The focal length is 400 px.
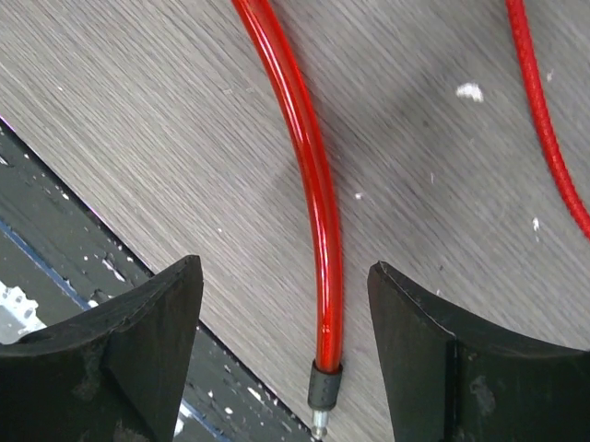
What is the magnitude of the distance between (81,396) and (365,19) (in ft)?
0.52

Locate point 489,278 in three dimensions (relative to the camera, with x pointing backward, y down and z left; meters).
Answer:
(-0.183, 0.026, -0.089)

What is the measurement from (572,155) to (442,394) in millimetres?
126

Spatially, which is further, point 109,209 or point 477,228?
point 109,209

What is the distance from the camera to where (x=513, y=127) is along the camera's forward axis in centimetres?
15.8

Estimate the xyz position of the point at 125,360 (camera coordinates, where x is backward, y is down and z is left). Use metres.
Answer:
(-0.081, 0.029, 0.035)

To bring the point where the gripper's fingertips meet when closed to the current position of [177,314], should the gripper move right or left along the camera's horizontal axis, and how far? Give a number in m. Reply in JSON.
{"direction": "left", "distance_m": 0.031}

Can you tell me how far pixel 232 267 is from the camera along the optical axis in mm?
222

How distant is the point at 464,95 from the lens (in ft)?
0.52

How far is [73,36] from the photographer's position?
0.652 feet

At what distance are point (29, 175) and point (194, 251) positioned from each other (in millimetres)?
116

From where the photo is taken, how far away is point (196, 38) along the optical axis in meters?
0.18

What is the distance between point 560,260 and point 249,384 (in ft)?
0.61

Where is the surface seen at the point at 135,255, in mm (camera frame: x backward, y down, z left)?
(-240, 21, 96)

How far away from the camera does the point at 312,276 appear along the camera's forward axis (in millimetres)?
209

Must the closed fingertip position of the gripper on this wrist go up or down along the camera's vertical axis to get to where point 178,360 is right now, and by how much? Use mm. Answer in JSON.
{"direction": "down", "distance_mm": 25}

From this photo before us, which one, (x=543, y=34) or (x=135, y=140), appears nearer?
(x=543, y=34)

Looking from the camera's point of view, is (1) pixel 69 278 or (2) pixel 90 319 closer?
(2) pixel 90 319

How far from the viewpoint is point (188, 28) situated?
180 mm

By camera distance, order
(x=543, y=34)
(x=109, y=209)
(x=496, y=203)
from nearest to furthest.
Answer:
(x=543, y=34)
(x=496, y=203)
(x=109, y=209)

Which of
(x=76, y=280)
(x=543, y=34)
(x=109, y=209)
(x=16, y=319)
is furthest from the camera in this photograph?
(x=16, y=319)

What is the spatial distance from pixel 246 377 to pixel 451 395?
19.8 centimetres

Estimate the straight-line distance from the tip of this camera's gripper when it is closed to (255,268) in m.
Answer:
0.07

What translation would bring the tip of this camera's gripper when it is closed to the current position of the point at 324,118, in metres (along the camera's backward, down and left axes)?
(-0.028, -0.063, -0.017)

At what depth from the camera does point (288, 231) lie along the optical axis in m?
0.20

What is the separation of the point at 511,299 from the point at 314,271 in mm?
93

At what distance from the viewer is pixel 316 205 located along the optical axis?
18.3 centimetres
